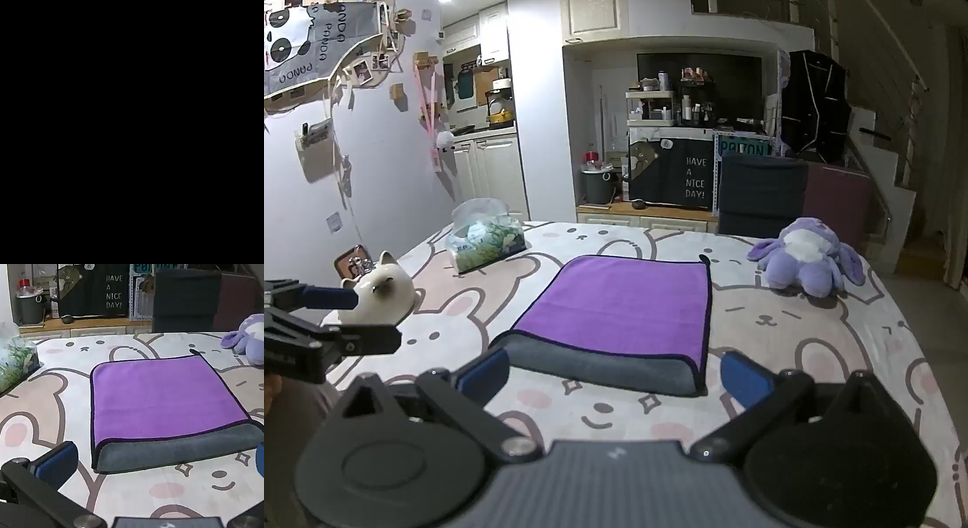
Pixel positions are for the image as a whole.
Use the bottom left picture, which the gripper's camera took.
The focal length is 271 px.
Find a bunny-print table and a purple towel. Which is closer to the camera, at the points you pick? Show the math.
Bunny-print table: at (30, 417), depth ≈ 46.6 cm
Purple towel: at (163, 395), depth ≈ 55.4 cm
Compare the depths: 46.6 < 55.4
Closer to the camera: bunny-print table
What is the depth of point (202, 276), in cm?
137.2
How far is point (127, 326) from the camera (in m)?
2.276
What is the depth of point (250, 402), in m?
0.560
